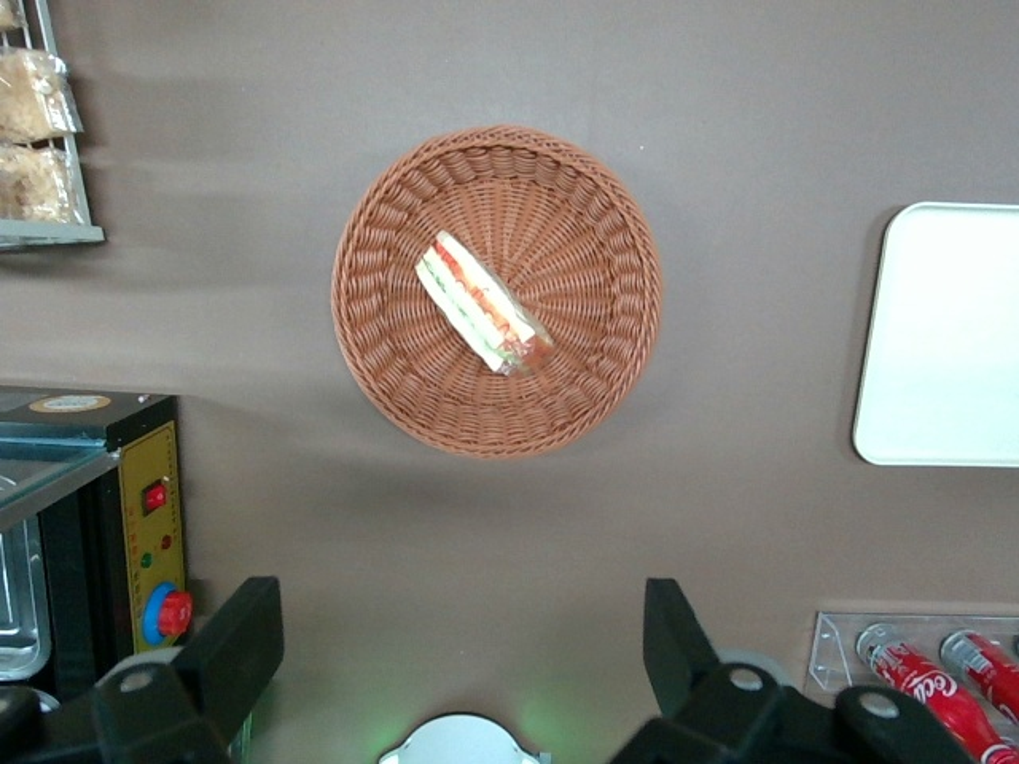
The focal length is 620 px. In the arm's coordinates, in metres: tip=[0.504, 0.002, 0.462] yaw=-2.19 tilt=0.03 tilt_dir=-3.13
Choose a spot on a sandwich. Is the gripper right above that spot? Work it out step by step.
Sandwich: pixel (483, 306)
Spot straight below the gripper: (490, 354)
Gap right in the picture ~ -0.003 m
Gap up in the picture ~ 0.053 m
Picture right, in the arm's axes = (cos(yaw), sin(yaw)) = (cos(-2.19), sin(-2.19)) = (-0.580, -0.814)
Picture up, in the arm's axes = (-sin(yaw), cos(yaw)) = (0.814, -0.580)
Move = gap right * picture right + gap up * picture up = -0.003 * (-0.580, -0.814) + 0.053 * (0.814, -0.580) = (0.045, -0.028) m
Target = tip + move = (0.504, 0.002) + (0.045, -0.028) = (0.549, -0.026) m
Length of the move = sqrt(0.045**2 + (-0.028)**2) = 0.053 m
Lined up (within 0.02 m)? 0.053 >= 0.02, so no
